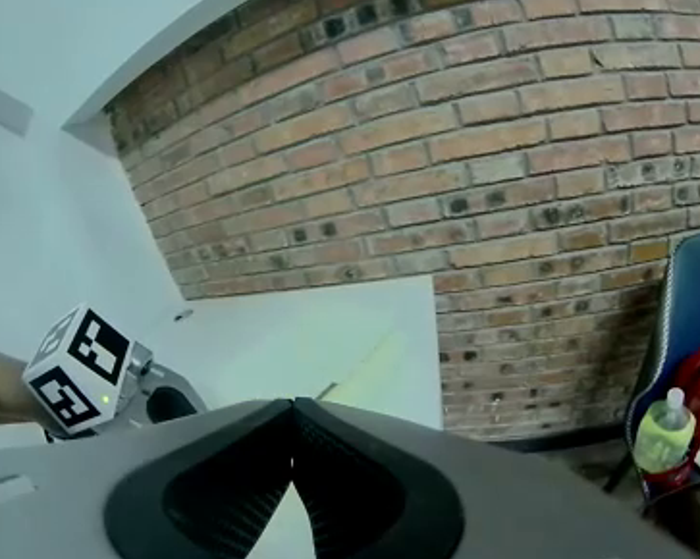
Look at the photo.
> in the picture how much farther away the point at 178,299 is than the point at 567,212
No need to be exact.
Approximately 34 centimetres.
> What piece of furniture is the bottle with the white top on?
A blue chair
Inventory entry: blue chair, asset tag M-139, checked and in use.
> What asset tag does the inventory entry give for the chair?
M-139
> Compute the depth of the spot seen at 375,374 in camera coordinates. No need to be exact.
Approximately 45 centimetres.
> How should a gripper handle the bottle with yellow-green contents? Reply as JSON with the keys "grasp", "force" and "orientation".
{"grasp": "around the body", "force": "gentle but firm", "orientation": "upright"}
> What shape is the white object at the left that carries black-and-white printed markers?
A cube
